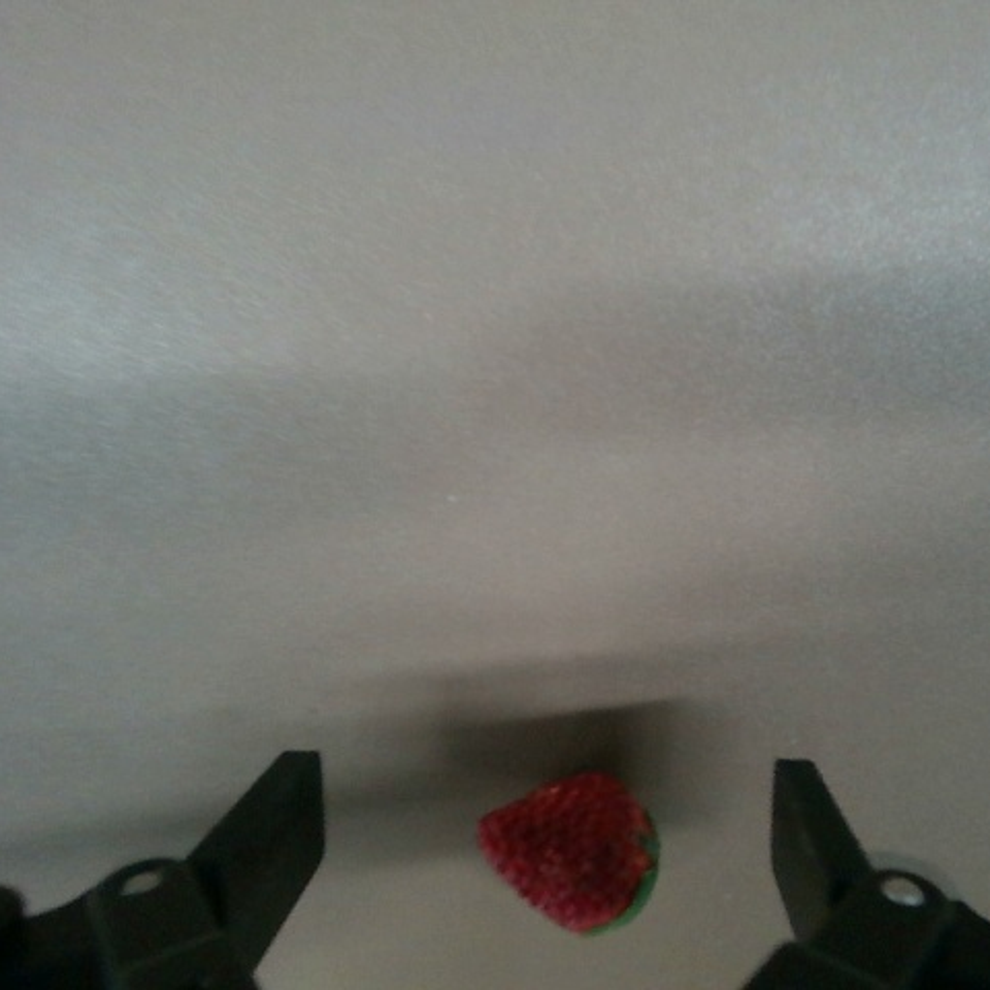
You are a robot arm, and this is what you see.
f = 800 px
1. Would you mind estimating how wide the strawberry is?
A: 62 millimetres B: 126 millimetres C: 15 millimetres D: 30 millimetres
D: 30 millimetres
